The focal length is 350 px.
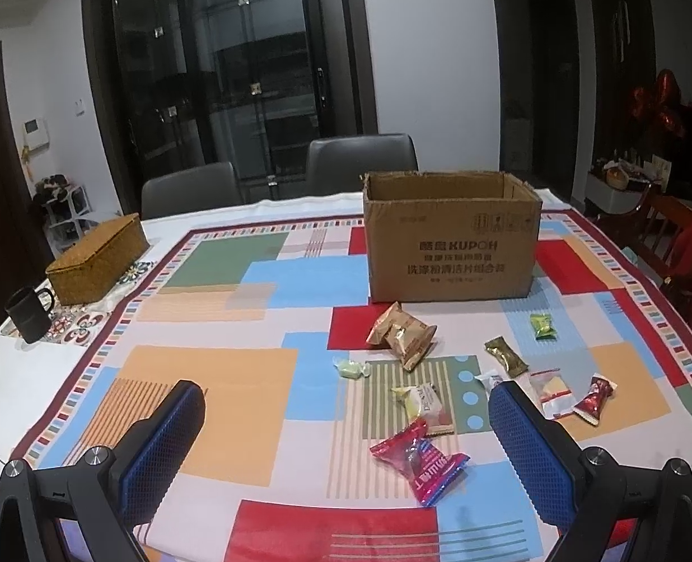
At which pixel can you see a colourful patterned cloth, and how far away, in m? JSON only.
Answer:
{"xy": [216, 392], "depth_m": 0.378}

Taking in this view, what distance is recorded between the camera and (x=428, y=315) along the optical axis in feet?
1.504

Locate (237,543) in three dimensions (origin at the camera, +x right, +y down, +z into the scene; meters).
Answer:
(-0.094, 0.225, 0.221)

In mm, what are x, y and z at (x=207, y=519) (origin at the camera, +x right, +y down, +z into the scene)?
(-126, 216, 240)

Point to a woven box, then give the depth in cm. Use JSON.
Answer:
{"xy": [98, 257], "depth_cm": 59.0}

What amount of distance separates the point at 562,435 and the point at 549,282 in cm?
49.5

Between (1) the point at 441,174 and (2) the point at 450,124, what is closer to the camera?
(1) the point at 441,174

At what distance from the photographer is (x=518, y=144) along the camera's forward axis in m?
3.171

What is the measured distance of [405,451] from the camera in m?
0.272

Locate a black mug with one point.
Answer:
(28, 314)

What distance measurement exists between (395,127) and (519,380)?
4.588ft

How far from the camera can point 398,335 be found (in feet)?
1.264

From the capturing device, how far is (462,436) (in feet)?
0.978

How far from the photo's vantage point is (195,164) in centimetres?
177.1

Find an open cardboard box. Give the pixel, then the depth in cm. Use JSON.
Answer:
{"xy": [451, 251], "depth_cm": 42.8}

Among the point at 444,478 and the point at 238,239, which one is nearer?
the point at 444,478

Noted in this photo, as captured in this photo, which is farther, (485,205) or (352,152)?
(352,152)

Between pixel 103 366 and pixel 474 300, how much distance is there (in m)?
0.571

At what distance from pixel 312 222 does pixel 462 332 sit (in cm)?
46.2

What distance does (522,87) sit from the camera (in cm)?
296.7

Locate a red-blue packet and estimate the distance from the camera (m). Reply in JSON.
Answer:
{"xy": [420, 462], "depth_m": 0.258}

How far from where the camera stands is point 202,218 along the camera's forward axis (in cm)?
91.1
